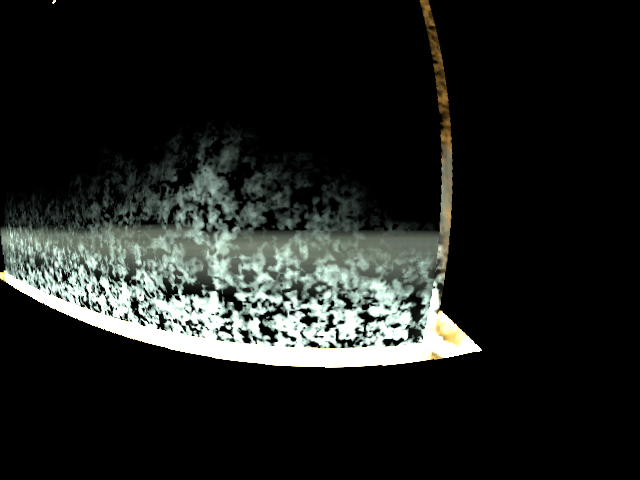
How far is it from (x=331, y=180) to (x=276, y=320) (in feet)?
1.477

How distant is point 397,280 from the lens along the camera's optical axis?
2.258ft

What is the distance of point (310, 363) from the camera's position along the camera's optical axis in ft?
2.101

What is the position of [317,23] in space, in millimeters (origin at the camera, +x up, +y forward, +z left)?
(708, 557, 8)

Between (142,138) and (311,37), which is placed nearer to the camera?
(311,37)

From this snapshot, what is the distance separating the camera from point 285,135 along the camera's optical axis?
62.2cm

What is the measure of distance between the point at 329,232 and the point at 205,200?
0.379 m

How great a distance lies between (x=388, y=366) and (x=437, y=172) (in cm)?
59.8

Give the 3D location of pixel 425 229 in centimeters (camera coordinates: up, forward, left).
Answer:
(3.1, 66.4, -31.3)

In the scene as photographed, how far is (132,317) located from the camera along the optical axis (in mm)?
715

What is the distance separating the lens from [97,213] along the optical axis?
650 mm

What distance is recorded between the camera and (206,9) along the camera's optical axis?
0.530 m

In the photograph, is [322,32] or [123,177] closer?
[322,32]

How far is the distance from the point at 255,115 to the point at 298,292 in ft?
1.757

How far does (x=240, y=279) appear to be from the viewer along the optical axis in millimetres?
686

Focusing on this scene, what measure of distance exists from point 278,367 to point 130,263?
25.22 inches

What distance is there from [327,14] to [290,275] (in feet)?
2.875

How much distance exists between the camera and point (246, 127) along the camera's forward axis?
61.7 cm

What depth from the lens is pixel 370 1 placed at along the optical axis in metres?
0.536

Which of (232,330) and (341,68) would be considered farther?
(232,330)

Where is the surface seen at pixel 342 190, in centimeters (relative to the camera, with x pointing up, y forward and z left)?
(13.6, 64.7, -6.2)
